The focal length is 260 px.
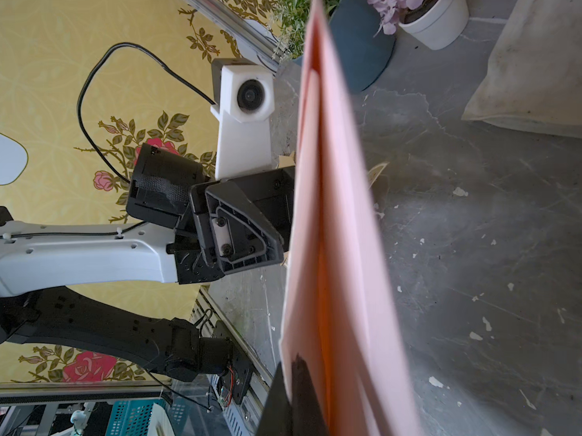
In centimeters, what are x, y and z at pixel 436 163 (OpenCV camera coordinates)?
(16.5, -5.8, 30.4)

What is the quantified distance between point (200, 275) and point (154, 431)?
2.391ft

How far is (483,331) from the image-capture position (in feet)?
0.74

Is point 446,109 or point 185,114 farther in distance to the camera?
point 185,114

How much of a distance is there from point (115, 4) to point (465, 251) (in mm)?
841

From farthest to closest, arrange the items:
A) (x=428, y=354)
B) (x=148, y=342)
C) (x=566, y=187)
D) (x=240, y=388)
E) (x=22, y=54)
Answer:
(x=22, y=54)
(x=240, y=388)
(x=148, y=342)
(x=428, y=354)
(x=566, y=187)

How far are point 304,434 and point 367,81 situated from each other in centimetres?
45.8

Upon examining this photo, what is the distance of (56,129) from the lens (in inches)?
23.19

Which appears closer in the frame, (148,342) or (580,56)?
(580,56)

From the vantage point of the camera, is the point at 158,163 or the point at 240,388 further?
the point at 240,388

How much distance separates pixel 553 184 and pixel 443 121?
129 millimetres

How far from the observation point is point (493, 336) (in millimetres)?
219

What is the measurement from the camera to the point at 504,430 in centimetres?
19.7

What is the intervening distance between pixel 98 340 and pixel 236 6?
79.6cm

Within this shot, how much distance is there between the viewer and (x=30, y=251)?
0.815 feet

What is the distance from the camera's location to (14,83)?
54.3cm

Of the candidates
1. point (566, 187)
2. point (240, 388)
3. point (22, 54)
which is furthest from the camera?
point (22, 54)

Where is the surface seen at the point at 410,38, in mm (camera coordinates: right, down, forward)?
(174, -246, 396)

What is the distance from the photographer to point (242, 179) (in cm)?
19.3

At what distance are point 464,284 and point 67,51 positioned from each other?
0.84 meters

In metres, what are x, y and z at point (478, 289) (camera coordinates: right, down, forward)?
(0.167, 0.060, 0.237)

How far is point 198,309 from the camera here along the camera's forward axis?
745 millimetres

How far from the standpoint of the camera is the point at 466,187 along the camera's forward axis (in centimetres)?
27.1
